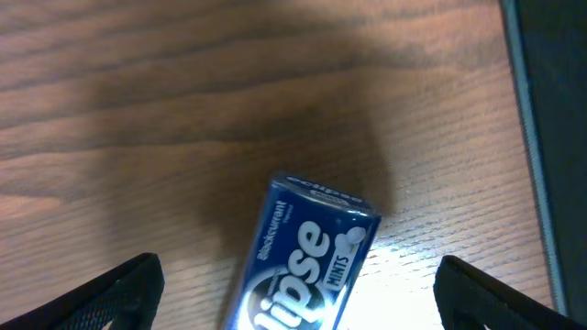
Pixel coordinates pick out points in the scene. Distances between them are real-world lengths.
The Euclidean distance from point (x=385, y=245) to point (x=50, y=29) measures 15.0 centimeters.
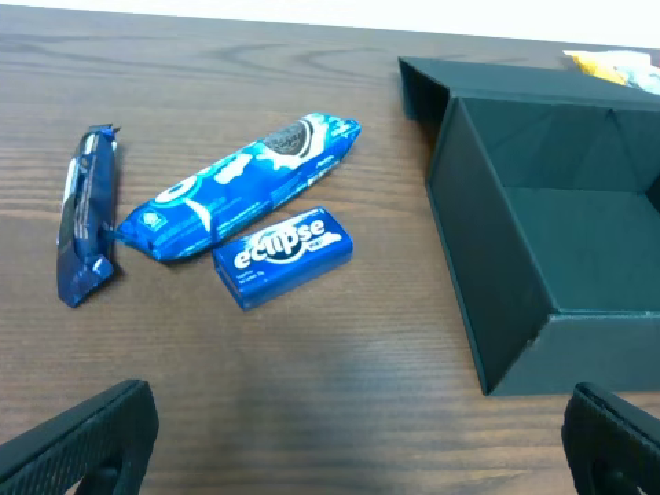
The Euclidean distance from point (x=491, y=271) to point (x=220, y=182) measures 16.8 centimeters.
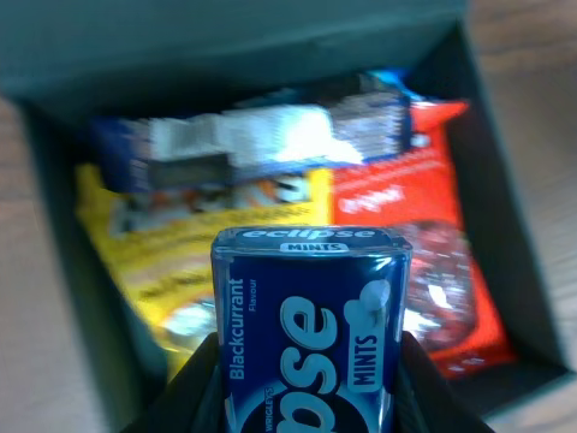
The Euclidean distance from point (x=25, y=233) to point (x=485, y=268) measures 24.6 centimeters.
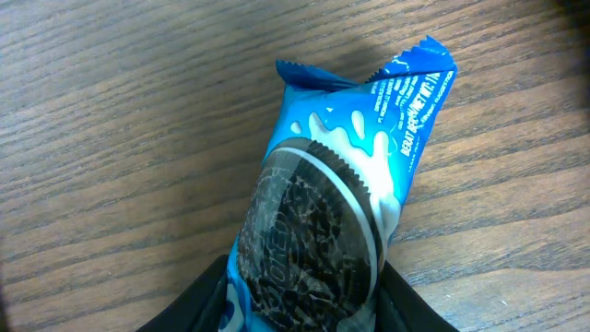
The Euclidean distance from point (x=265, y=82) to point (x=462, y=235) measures 9.6 centimeters.
